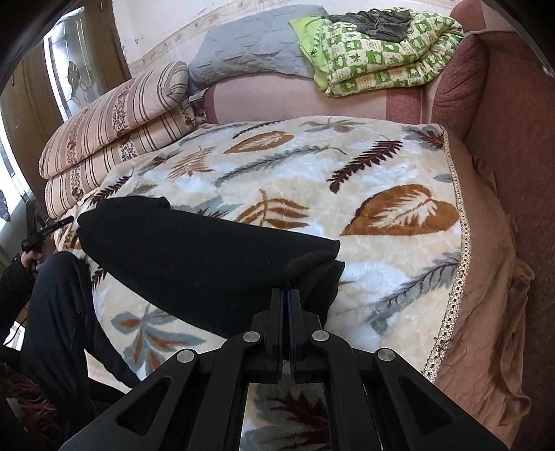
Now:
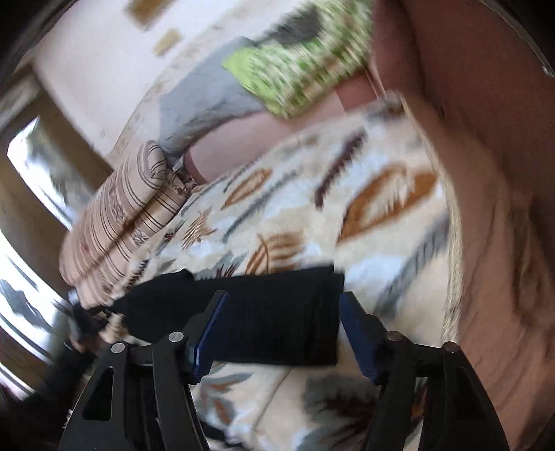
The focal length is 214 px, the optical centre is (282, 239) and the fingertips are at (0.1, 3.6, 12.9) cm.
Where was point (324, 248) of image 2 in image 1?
[328, 231]
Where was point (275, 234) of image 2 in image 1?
[281, 196]
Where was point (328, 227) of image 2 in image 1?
[337, 213]
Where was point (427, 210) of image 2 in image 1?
[442, 240]
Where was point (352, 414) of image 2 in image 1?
[313, 422]
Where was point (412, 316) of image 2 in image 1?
[403, 336]
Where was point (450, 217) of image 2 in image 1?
[461, 257]
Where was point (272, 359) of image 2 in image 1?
[230, 335]
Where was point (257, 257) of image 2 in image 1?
[252, 212]
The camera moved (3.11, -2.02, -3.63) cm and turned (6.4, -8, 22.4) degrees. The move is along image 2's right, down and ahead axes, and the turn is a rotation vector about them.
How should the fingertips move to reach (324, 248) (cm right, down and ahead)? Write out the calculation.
In image 1: (328, 231)
Lens distortion: small
Corrected for the turn = (328, 231) rotated by (-6.4, 8, -22.4) degrees = (357, 231)
Shift in x = 357 - 324 = 33 px
Pixels from centre = 357 - 282 = 75 px
Depth = (focal length * move right - pixels from centre * move ahead) / shift = (214 * 3.11 - 75 * (-3.63)) / 33 = (665.54 - (-272.25)) / 33 = 937.79 / 33 = 28.4 cm
Right of the camera = (x - centre x) * depth / focal length = (324 - 282) * 28.4 / 214 = 5.6 cm
Down from the camera = (y - centre y) * depth / focal length = (248 - 239) * 28.4 / 214 = 1.2 cm
Offset = (right, down, depth) - fingertips = (5.6, 1.2, 28.4) - (0.1, 3.6, 12.9) = (5.5, -2.4, 15.5) cm
Between the fingers? no
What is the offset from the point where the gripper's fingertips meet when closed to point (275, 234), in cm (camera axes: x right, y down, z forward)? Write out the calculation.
In image 1: (281, 196)
Lens distortion: small
Corrected for the turn = (281, 196) rotated by (-6.4, 8, -22.4) degrees = (298, 218)
Shift in x = 298 - 275 = 23 px
Pixels from centre = 298 - 282 = 16 px
Depth = (focal length * move right - pixels from centre * move ahead) / shift = (214 * 3.11 - 16 * (-3.63)) / 23 = (665.54 - (-58.08)) / 23 = 723.62 / 23 = 31.5 cm
Right of the camera = (x - centre x) * depth / focal length = (275 - 282) * 31.5 / 214 = -1.0 cm
Down from the camera = (y - centre y) * depth / focal length = (234 - 239) * 31.5 / 214 = -0.7 cm
Offset = (right, down, depth) - fingertips = (-1.0, -0.7, 31.5) - (0.1, 3.6, 12.9) = (-1.1, -4.3, 18.6) cm
Between the fingers? no
